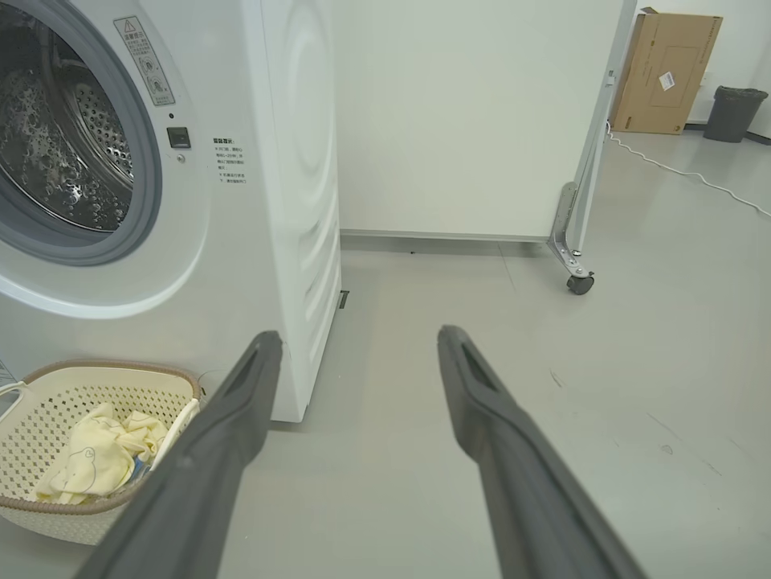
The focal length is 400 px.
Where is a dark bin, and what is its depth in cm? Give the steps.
Location: (732, 112)
Endpoints: (712, 108), (752, 119)
Span in pixels = √((752 - 712)² + (119 - 108)²) = 41 px
Real span ≈ 23.8 cm
Distance from the camera = focal length · real span / span in pixels = 400 · 23.8 / 41 = 232.2 cm
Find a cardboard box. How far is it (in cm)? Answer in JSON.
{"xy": [666, 71], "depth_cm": 241.5}
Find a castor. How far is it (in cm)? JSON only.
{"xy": [578, 282], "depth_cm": 99.3}
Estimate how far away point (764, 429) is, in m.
0.657
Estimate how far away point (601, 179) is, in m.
1.767
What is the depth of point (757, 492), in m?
0.564
